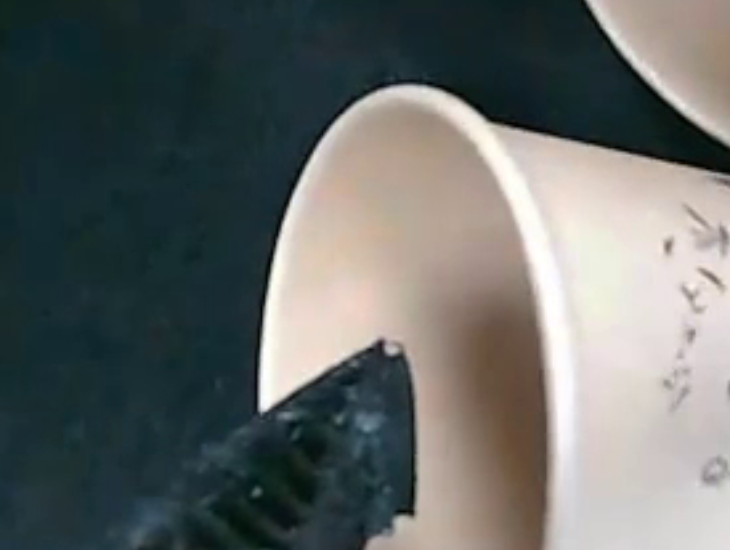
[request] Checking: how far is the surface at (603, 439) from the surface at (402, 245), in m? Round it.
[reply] about 0.06 metres
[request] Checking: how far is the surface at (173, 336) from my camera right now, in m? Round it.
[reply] about 0.18 metres
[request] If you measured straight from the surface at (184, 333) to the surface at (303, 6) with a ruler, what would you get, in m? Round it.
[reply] about 0.05 metres
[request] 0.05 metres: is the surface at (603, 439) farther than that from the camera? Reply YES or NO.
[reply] YES
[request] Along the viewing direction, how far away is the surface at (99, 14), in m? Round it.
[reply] about 0.17 metres
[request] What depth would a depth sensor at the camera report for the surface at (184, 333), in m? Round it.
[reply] about 0.18 metres
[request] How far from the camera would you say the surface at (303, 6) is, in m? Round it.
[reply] about 0.18 metres
